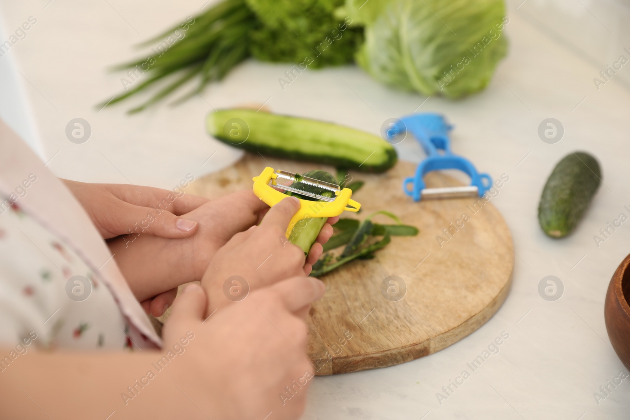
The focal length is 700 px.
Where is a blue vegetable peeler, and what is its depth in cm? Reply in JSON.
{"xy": [436, 159], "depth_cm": 60.0}
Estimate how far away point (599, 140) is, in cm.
66.9
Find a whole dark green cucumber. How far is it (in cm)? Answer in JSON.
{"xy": [301, 139], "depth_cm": 62.5}
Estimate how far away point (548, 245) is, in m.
0.561
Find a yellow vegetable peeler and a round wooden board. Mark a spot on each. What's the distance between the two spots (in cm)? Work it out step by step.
Yellow vegetable peeler: pixel (305, 204), depth ≈ 45.9 cm
Round wooden board: pixel (419, 267), depth ≈ 52.5 cm
Difference across the image ≈ 9.7 cm
Depth difference = 52.5 - 45.9 = 6.6 cm
Straight-line distance = √(difference across the image² + depth difference²) = √(9.7² + 6.6²) = 11.7 cm
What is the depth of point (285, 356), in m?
0.376
